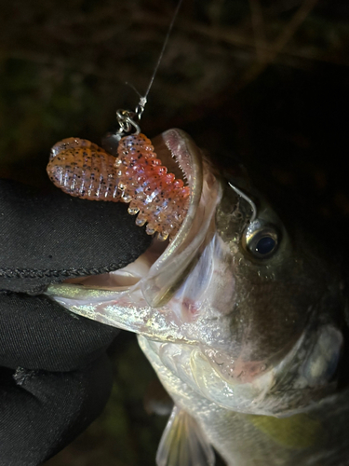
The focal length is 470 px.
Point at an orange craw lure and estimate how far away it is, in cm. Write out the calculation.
Location: (123, 180)
Edges: (52, 148), (186, 208)
Apparent span = sqrt((186 - 52)^2 + (208 - 148)^2) = 147 px
Physical span: about 5.0 cm
Distance from the camera = focal length * physical span / apparent span = 470 * 5.0 / 147 = 16.0 cm
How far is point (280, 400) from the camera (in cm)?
19.8
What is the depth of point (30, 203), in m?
0.174
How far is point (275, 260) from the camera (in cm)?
17.7
